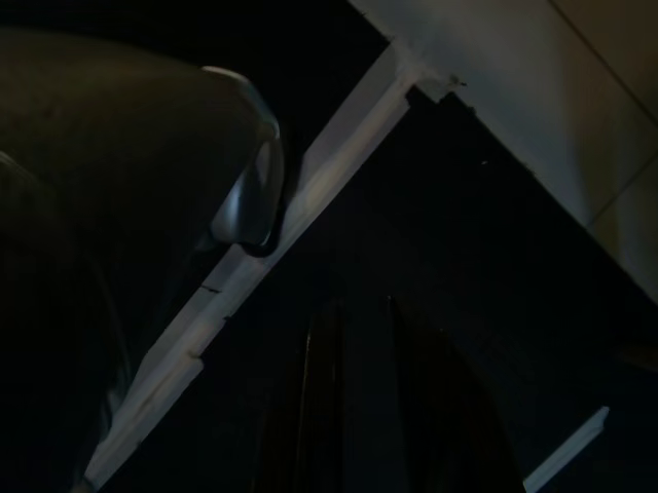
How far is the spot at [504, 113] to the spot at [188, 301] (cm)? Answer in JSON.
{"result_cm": 54.1}

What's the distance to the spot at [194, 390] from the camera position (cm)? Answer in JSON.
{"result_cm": 65.7}

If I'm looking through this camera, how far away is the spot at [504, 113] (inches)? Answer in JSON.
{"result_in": 23.6}

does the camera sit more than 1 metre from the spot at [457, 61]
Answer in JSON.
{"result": false}

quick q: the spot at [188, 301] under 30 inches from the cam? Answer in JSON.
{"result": true}

